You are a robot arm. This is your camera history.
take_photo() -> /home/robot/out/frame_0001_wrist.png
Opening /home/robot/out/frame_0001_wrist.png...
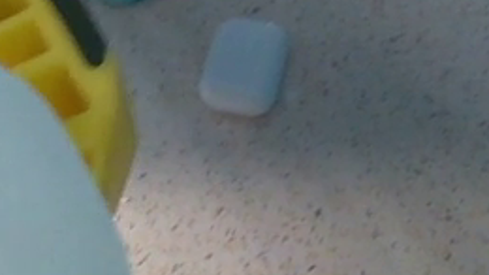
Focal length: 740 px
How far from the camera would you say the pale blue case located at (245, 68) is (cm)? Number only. 41.2
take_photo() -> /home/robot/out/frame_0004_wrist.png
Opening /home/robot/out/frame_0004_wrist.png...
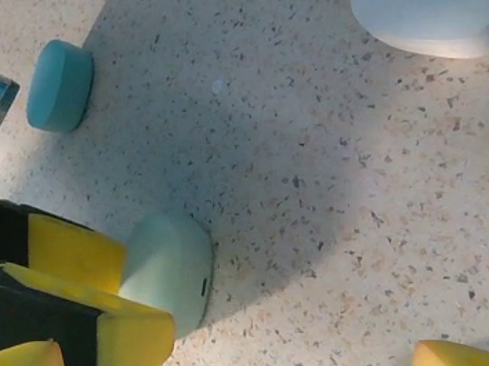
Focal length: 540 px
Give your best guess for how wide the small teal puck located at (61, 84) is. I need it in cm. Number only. 4.1
